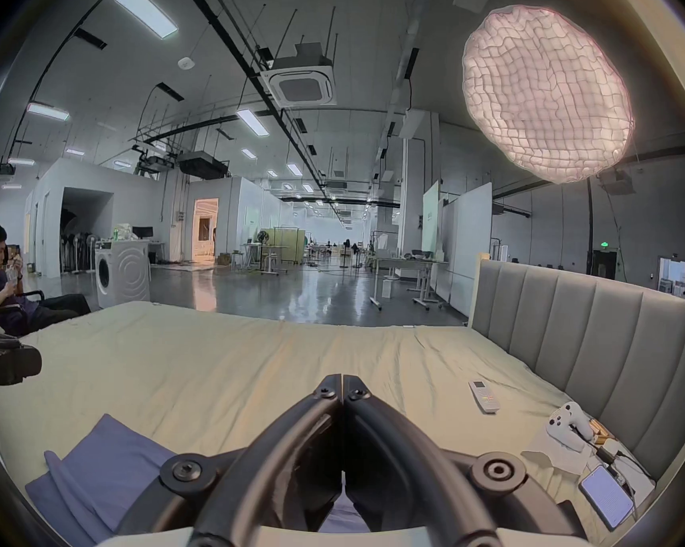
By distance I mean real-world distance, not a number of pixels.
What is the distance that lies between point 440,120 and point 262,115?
5.02 m

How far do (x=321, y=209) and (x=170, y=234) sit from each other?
5104mm

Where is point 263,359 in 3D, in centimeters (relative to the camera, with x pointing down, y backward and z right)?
(26.6, -64.1, -24.5)

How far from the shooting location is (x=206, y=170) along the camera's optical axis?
5908mm

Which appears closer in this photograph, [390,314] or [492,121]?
[492,121]

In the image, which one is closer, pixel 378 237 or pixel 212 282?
pixel 212 282

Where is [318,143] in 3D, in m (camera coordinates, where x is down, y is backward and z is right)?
(-4.580, -7.136, -0.845)

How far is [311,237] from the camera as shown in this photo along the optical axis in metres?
7.39

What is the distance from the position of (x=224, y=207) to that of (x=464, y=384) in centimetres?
773.6

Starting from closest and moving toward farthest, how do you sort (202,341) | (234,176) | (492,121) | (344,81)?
(202,341), (492,121), (344,81), (234,176)

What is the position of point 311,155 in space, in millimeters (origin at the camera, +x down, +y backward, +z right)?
(-4250, -7452, -1123)

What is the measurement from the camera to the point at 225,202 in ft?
21.43

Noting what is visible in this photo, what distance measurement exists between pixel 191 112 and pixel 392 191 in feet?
22.14

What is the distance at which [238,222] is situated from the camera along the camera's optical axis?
21.546 feet

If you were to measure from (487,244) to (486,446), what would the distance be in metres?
2.57

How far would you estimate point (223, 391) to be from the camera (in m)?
0.46

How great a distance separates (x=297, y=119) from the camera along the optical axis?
19.491 feet

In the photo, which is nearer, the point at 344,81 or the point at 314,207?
the point at 344,81

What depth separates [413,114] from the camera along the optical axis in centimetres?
343.9

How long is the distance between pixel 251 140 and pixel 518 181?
924.1 cm

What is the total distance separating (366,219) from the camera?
283.87 inches

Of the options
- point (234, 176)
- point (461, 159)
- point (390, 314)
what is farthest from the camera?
point (234, 176)

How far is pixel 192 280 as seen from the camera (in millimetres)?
4263
